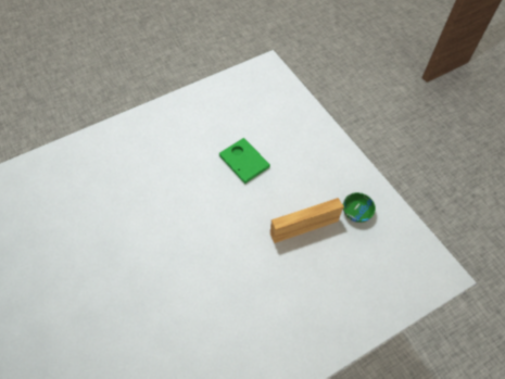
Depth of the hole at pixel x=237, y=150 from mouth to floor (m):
0.012
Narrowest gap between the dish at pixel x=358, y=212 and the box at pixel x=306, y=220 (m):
0.013
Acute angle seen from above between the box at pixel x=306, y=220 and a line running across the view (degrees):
21
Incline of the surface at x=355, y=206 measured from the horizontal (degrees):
2
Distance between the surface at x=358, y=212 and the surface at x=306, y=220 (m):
0.136
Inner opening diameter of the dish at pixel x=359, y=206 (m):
0.061
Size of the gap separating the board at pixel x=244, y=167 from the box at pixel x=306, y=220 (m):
0.128
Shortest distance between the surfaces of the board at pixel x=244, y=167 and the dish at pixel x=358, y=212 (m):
0.176
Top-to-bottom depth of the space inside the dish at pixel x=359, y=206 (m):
0.021
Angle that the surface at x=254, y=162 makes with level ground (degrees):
0
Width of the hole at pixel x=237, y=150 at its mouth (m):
0.027
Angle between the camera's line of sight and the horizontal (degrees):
59
